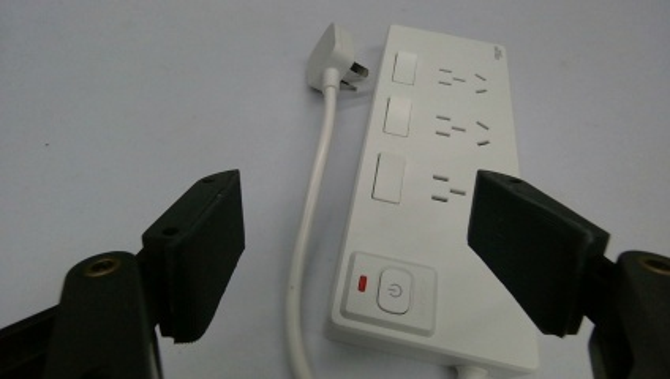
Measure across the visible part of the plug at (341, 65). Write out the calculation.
Actual size: about 3.6 cm
Opposite edges: (315, 50), (361, 78)
Size in the image = sqrt((361 - 315)^2 + (78 - 50)^2) = 54 px
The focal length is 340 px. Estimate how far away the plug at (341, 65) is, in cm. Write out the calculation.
Distance = focal length * actual size / size in the image = 340 * 3.6 / 54 = 22.7 cm
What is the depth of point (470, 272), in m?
0.15
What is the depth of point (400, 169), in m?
0.18
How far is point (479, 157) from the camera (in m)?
0.19
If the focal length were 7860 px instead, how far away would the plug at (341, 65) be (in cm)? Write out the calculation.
Distance = focal length * actual size / size in the image = 7860 * 3.6 / 54 = 524.0 cm
